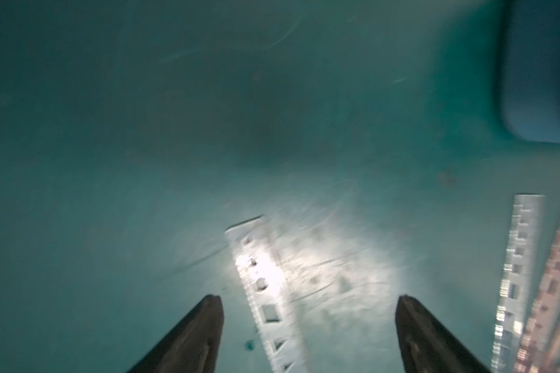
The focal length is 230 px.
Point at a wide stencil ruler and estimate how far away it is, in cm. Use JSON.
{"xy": [248, 236], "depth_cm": 18.6}
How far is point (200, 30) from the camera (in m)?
0.163
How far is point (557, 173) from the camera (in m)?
0.244
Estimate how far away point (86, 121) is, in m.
0.156
